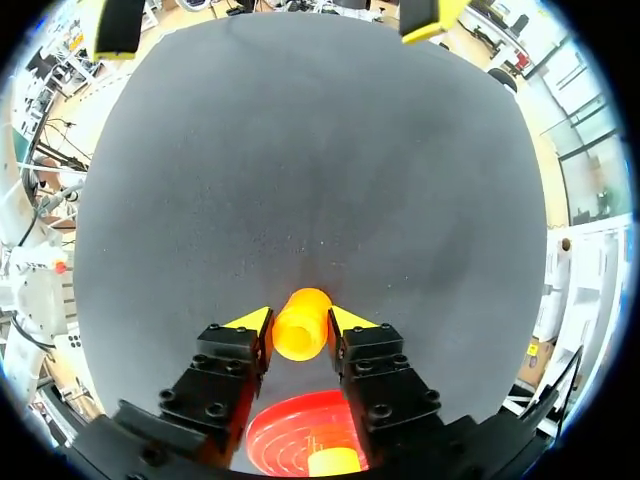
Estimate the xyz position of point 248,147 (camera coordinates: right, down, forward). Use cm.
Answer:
(-4.8, -7.0, 15.7)

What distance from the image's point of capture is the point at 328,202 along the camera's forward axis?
0.153m

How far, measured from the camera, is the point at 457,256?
14.8 centimetres

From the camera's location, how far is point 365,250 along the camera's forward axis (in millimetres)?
149

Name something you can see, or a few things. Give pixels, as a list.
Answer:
- short yellow peg [335,462]

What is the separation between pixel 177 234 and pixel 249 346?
12.6 cm

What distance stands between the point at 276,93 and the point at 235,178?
9.0cm

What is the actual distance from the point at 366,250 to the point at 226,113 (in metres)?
0.169

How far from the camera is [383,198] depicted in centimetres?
15.3

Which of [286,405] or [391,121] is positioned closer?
[286,405]

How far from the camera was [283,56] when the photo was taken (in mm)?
166

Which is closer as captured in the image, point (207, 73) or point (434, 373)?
point (434, 373)

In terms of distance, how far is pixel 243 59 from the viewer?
16.7 cm

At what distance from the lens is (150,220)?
0.497 feet

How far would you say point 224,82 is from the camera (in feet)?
0.538

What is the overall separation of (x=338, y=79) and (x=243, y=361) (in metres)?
0.225

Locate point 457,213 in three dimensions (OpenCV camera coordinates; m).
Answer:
(0.130, -0.018, 0.151)
